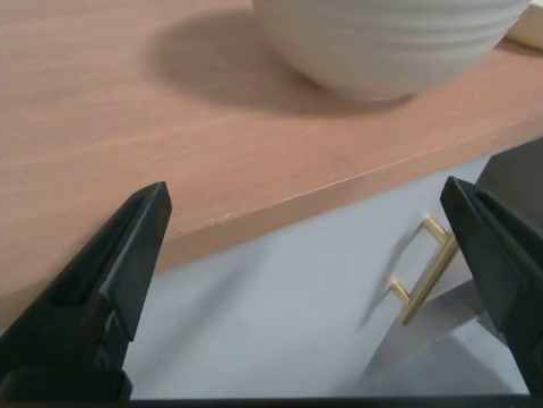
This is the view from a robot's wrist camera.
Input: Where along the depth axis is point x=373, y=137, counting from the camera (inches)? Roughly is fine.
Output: Approx. 7 inches.
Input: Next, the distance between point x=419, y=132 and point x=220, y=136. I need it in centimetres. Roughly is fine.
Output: Approx. 10 centimetres.
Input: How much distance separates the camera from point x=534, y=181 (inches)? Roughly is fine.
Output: Approx. 24 inches.
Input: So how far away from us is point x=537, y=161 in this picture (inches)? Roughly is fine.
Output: Approx. 24 inches.
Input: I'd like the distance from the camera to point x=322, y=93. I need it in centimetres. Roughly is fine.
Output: Approx. 20 centimetres.
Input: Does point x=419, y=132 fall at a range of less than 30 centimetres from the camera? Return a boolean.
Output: True
